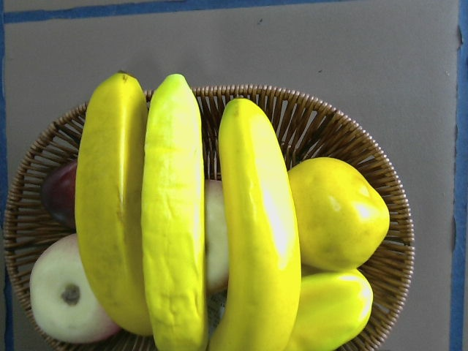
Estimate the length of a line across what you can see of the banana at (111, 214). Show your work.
Actual size ≈ 15.8 cm
Opposite edges: (109, 77), (114, 320)
Size in pixels = sqrt((114 - 109)^2 + (320 - 77)^2) = 243 px
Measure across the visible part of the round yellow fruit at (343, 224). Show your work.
Actual size ≈ 7.2 cm
Opposite edges: (333, 158), (350, 268)
Size in pixels = sqrt((350 - 333)^2 + (268 - 158)^2) = 111 px
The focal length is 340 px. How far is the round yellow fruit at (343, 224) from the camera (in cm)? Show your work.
Depth = focal length * actual size / size in pixels = 340 * 7.2 / 111 = 22.1 cm
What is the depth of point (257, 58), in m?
0.284
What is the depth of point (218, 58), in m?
0.288
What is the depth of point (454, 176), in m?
0.269
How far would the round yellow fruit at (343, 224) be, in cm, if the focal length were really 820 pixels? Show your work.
Depth = focal length * actual size / size in pixels = 820 * 7.2 / 111 = 53.2 cm
